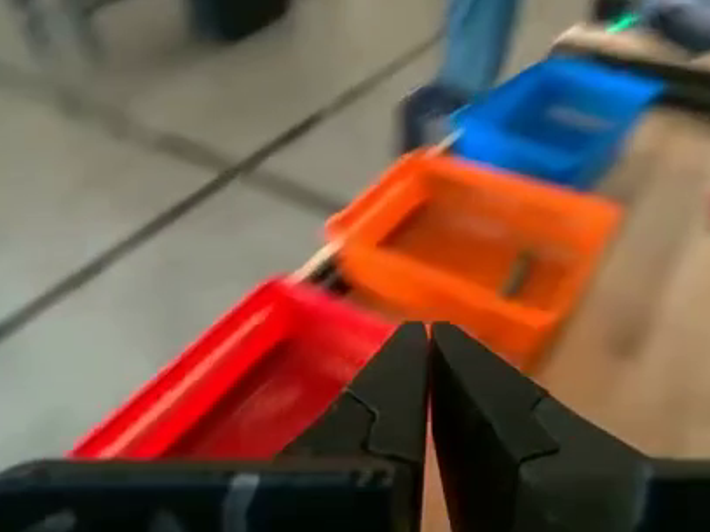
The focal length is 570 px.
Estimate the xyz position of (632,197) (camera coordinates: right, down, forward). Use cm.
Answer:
(22.3, -5.5, 44.0)

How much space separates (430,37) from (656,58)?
2.538 metres

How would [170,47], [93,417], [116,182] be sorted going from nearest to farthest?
1. [93,417]
2. [116,182]
3. [170,47]

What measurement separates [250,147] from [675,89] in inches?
74.18

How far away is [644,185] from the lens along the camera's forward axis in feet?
1.478

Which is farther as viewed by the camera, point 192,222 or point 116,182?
point 116,182

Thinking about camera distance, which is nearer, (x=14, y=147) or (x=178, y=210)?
(x=178, y=210)

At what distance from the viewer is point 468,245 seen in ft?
1.342

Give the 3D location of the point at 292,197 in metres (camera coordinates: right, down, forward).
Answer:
(-0.213, -0.236, 1.961)

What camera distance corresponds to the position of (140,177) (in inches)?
85.34

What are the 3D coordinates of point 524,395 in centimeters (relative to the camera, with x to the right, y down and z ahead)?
(2.2, 1.7, 7.3)

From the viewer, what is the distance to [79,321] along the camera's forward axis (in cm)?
161.8

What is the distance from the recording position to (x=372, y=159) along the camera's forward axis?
2096 mm

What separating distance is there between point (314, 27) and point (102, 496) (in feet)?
11.277

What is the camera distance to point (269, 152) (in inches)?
87.11

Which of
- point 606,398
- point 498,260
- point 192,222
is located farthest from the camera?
point 192,222

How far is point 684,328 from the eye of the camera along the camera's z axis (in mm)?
339

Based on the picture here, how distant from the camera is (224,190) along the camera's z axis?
2.038 meters

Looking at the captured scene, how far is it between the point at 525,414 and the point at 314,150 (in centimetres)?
218.1

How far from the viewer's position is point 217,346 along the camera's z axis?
312mm

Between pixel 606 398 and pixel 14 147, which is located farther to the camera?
pixel 14 147

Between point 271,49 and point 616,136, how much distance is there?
2831 millimetres

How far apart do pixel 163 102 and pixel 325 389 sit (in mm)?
2602
